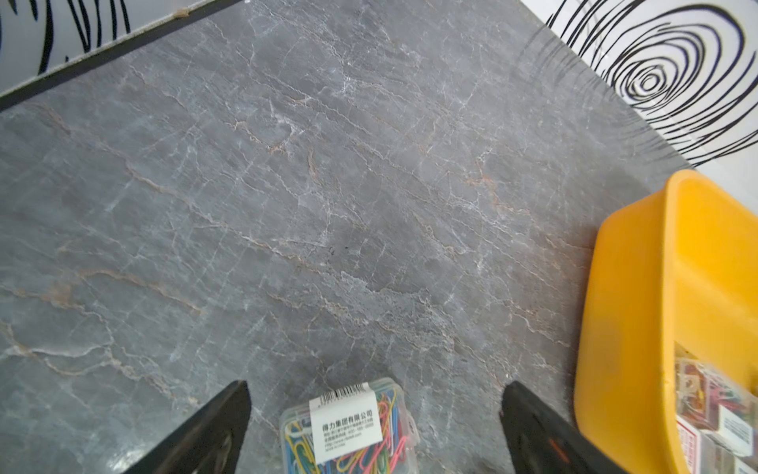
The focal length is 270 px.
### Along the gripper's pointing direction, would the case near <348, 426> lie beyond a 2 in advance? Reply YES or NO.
NO

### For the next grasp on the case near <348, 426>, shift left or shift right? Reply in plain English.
To line up with the case near <348, 426>, the gripper must shift left.

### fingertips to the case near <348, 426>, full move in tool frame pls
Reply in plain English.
In the tool frame, the offset from the fingertips to the case near <348, 426> is 0.6 in left, 2.4 in down and 0.9 in forward.

